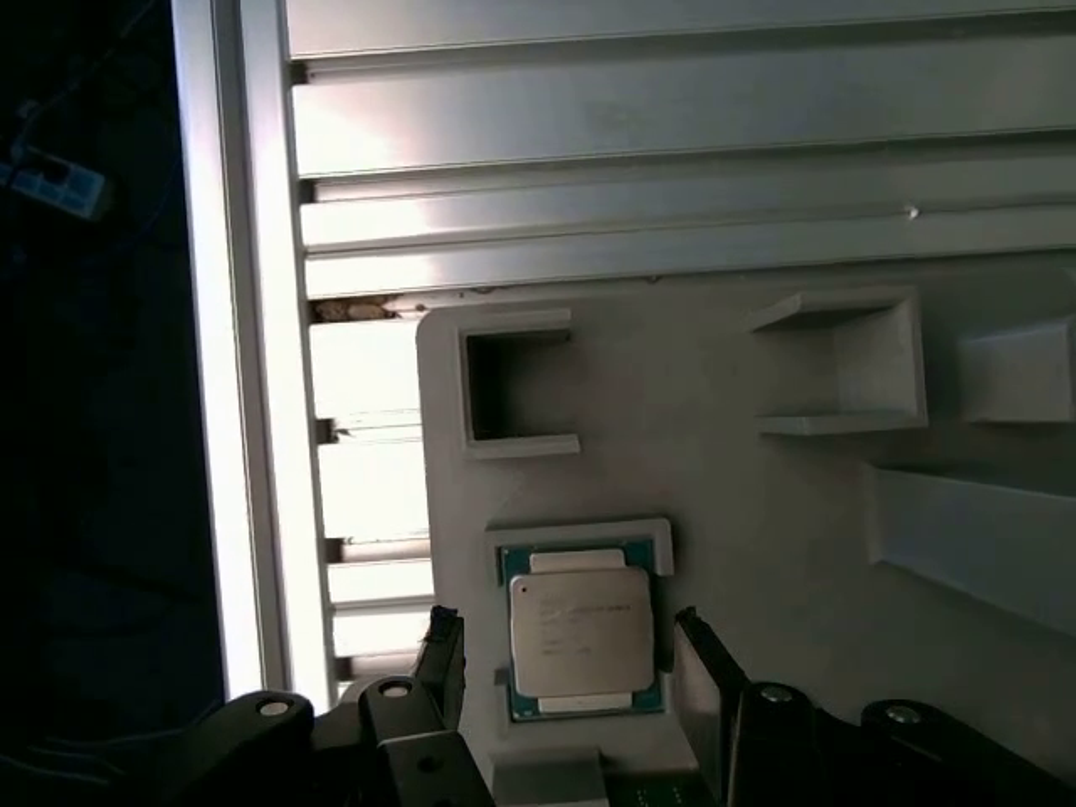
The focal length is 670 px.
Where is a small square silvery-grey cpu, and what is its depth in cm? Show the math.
Pixel: (580, 622)
Opposite edges: (512, 638), (653, 628)
Span in the image = sqrt((653 - 512)**2 + (638 - 628)**2) = 141 px
Actual span ~ 4.3 cm
Distance = focal length * actual span / span in the image = 670 * 4.3 / 141 = 20.4 cm
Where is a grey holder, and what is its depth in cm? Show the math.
Pixel: (858, 337)
Opposite edges: (830, 292), (842, 432)
Span in the image = sqrt((842 - 830)**2 + (432 - 292)**2) = 141 px
Actual span ~ 3.8 cm
Distance = focal length * actual span / span in the image = 670 * 3.8 / 141 = 18.1 cm
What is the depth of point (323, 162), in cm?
22.0
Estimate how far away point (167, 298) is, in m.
1.041
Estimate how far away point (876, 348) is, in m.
0.190
